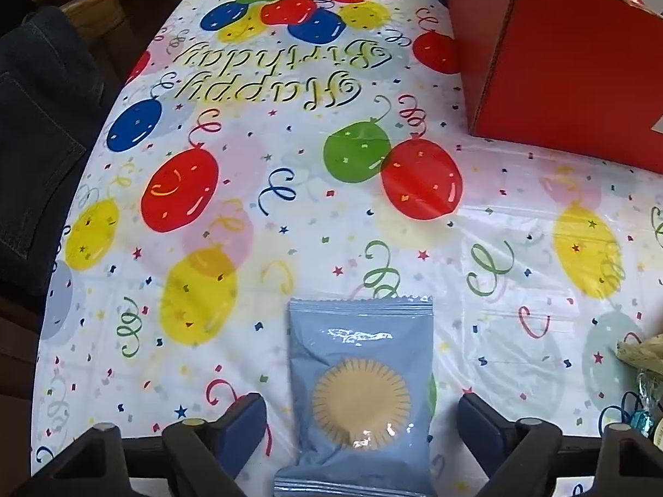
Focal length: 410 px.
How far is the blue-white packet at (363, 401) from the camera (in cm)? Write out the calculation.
True span ≈ 5.4 cm
Endpoints: (293, 401), (428, 401)
Span in the image = 428 - 293 = 135 px
Depth = focal length × true span / span in the image = 410 × 5.4 / 135 = 16.4 cm
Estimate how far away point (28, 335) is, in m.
0.351
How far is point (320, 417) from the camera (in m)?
0.152
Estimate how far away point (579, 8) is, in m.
0.115
